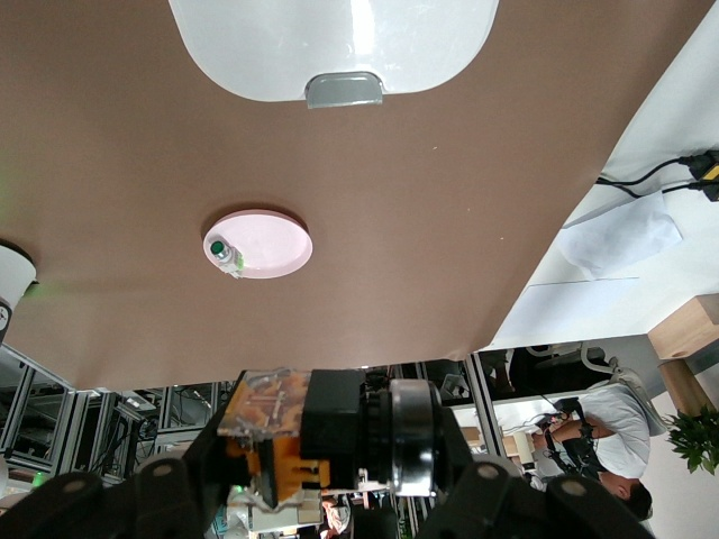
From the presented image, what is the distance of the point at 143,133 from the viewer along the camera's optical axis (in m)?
0.549

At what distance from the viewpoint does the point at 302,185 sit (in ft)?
2.170

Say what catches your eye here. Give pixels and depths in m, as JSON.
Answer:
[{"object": "switch", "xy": [345, 90], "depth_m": 0.362}]

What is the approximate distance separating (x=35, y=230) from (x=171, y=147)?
0.954 feet

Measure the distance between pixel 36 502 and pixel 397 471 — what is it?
0.289 feet

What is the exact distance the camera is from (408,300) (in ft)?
3.282

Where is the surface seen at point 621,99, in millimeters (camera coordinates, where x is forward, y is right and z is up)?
(593, 355, 241)

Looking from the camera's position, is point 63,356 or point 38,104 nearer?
point 38,104

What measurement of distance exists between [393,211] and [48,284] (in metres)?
0.639

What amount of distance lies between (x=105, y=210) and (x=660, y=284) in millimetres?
1242

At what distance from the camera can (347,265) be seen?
0.856 meters

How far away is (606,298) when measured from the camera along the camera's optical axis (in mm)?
1139

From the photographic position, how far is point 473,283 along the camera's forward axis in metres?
0.977

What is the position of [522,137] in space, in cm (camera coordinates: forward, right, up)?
(63.1, 23.3, 19.9)

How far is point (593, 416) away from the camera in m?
2.115

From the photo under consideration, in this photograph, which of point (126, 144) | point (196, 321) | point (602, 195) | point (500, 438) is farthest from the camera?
point (500, 438)

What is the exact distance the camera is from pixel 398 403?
13.4 centimetres

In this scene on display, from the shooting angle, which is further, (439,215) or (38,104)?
(439,215)
